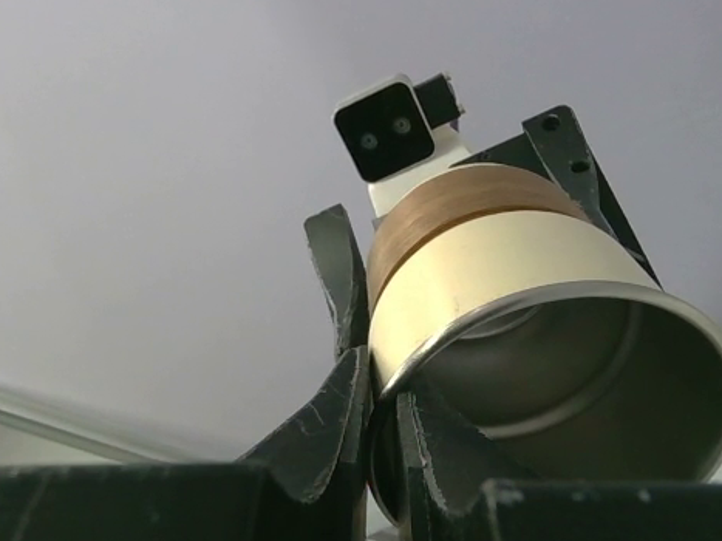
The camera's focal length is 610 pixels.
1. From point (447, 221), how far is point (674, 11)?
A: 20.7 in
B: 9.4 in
A: 20.7 in
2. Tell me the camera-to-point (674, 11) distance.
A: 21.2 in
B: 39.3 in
A: 21.2 in
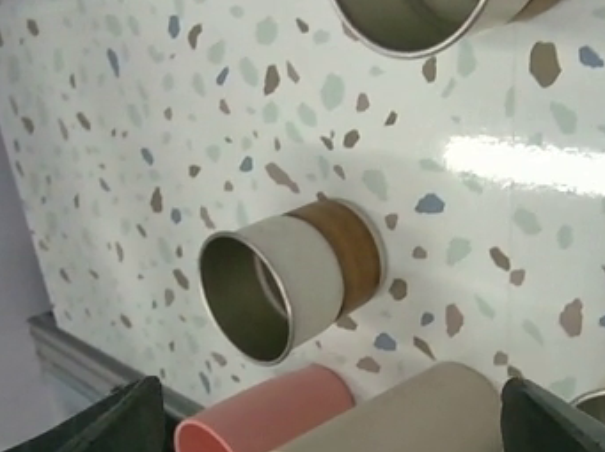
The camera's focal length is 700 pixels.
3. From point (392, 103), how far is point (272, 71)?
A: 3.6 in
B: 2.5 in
A: 3.6 in
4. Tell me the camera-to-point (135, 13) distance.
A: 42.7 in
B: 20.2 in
B: 20.2 in
